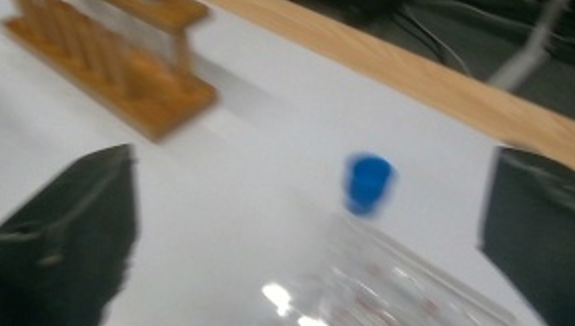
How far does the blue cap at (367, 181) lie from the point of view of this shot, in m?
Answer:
0.151 m.
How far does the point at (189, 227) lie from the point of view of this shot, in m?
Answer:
0.271 m.
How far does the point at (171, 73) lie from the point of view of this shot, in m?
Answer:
0.351 m.
